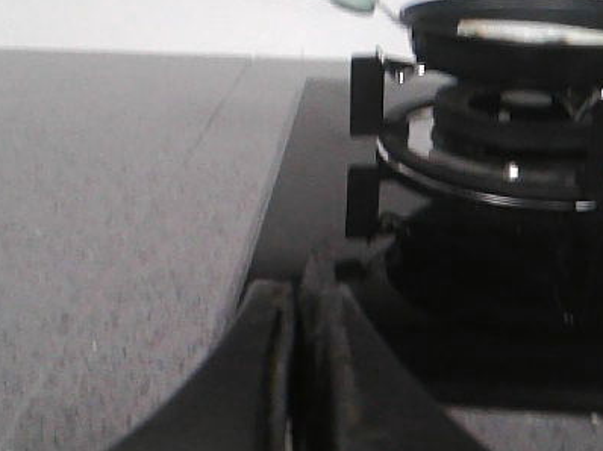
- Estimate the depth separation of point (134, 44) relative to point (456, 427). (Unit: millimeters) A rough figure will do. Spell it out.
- six hundred forty-seven millimetres
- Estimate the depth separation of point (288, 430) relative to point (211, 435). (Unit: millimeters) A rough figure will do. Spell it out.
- twenty-three millimetres
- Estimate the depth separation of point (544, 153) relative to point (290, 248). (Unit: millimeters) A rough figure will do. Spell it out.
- fifty-six millimetres
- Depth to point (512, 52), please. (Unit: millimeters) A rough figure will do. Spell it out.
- three hundred fifty-three millimetres
